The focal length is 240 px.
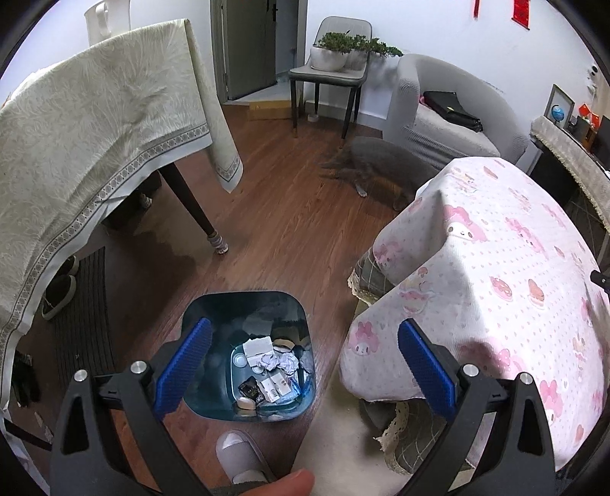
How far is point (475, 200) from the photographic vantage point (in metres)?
0.214

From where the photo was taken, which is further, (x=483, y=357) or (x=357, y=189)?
(x=357, y=189)

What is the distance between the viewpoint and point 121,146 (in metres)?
0.266

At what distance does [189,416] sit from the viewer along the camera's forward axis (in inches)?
18.40

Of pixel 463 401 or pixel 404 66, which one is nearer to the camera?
pixel 463 401

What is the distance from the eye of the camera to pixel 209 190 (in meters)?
0.992

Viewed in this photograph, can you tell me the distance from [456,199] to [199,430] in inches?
28.72

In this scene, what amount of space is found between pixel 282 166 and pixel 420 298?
104.7 cm

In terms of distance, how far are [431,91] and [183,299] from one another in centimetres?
160.0

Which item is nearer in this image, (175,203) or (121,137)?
(121,137)

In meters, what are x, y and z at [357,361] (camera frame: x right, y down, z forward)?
(0.071, 0.143, 0.281)

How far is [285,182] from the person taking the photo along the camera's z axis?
40.48 inches

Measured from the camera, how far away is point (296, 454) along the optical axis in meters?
0.429

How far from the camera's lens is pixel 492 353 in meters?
0.116

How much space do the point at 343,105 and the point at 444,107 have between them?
2.596 feet

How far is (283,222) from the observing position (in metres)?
0.880

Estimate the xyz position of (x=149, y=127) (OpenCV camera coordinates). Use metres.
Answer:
(-0.268, -0.219, 0.299)

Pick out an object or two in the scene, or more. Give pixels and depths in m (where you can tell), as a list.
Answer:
- pink-clothed table (496, 267): 0.158 m
- dark blue trash bin (214, 305): 0.418 m
- grey armchair (439, 115): 0.898 m
- grey cat (381, 168)
- beige cloth (95, 126)
